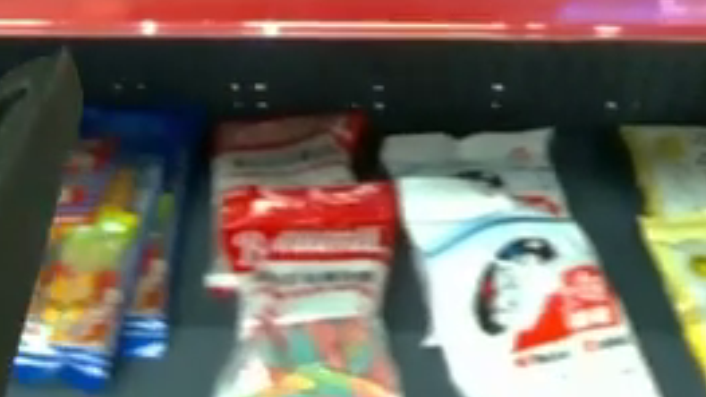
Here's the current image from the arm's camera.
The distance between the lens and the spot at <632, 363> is 0.562 meters.
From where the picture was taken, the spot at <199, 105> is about 0.702 meters away.
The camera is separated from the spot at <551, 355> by 0.554 meters.
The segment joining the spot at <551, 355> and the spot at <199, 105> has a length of 0.331 meters.
